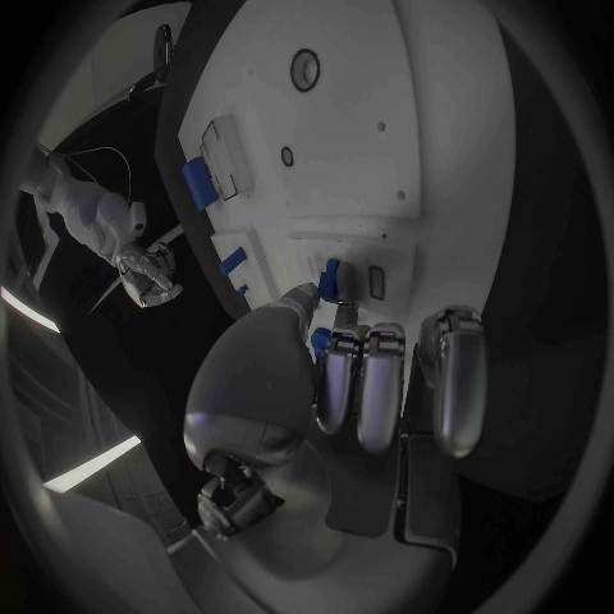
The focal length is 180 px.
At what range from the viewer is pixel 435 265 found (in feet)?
0.298

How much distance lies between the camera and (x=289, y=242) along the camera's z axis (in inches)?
6.22

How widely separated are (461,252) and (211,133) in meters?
0.221

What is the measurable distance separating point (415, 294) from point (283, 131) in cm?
13.4

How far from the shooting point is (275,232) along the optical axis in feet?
0.581

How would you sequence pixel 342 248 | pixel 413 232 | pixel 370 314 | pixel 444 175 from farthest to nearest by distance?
pixel 370 314 → pixel 342 248 → pixel 413 232 → pixel 444 175

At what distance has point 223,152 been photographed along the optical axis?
0.426 ft

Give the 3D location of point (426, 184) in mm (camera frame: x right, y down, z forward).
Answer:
(63, -54, 72)

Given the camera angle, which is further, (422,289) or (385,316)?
(385,316)

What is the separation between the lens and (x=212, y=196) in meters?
0.201

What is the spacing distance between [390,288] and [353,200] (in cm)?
5.4

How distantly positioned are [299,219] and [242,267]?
5.55 inches

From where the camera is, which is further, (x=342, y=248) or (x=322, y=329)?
(x=322, y=329)

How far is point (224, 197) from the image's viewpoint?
167 millimetres

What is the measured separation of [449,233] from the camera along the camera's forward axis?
76mm

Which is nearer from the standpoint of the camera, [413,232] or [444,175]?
[444,175]

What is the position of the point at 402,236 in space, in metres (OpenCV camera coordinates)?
(0.058, -0.037, 0.097)

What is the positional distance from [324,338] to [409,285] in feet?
0.403

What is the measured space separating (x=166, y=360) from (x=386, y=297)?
1.257m

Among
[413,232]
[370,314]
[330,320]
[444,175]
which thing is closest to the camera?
[444,175]

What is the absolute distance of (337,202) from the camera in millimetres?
105

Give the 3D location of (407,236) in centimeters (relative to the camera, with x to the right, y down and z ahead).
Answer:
(6.1, -3.6, 9.5)

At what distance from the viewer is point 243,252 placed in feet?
0.714
